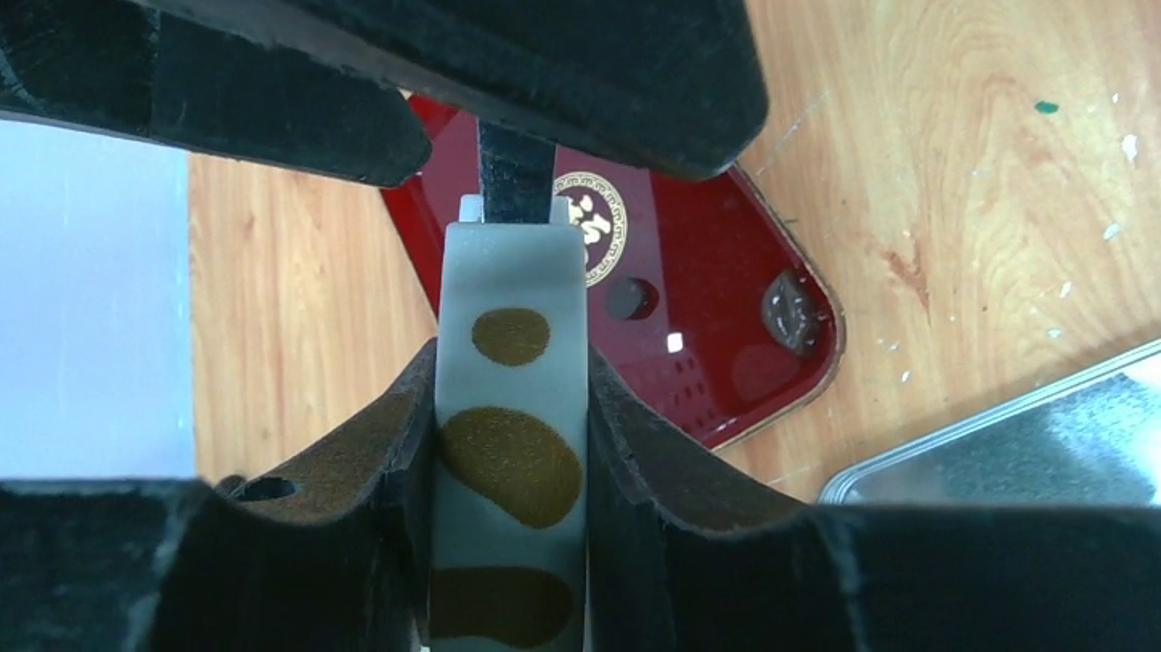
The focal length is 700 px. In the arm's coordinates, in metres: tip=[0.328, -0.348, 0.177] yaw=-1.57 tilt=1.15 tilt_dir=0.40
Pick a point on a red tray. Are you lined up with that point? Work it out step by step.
Red tray: at (694, 249)
Spot straight below the gripper: (776, 354)
Gap right in the image: about -0.032 m
Gap up in the image: about 0.043 m
Image right, in the arm's axes = (cos(yaw), sin(yaw)) = (cos(-1.57), sin(-1.57)) = (0.001, -1.000)
Image up, in the arm's axes = (-sin(yaw), cos(yaw)) = (1.000, 0.001)
Move = gap right * image right + gap up * image up = -0.032 * (0.001, -1.000) + 0.043 * (1.000, 0.001) = (0.043, 0.032) m
New position = tip + move = (0.328, -0.348) + (0.043, 0.032) = (0.371, -0.316) m
Distance to move = sqrt(0.043^2 + 0.032^2) = 0.054 m
Lined up (within 0.02 m)? 0.054 >= 0.02, so no
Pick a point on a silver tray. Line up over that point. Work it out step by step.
Silver tray: at (1081, 442)
Spot straight below the gripper: (776, 354)
Gap right in the image: about 0.091 m
Gap up in the image: about -0.026 m
Image right, in the arm's axes = (cos(yaw), sin(yaw)) = (cos(-1.57), sin(-1.57)) = (0.001, -1.000)
Image up, in the arm's axes = (-sin(yaw), cos(yaw)) = (1.000, 0.001)
Move = gap right * image right + gap up * image up = 0.091 * (0.001, -1.000) + (-0.026) * (1.000, 0.001) = (-0.026, -0.091) m
New position = tip + move = (0.328, -0.348) + (-0.026, -0.091) = (0.302, -0.439) m
Distance to move = sqrt((-0.026)^2 + (-0.091)^2) = 0.095 m
Lined up before the move (within 0.02 m)? 0.095 >= 0.02, so no
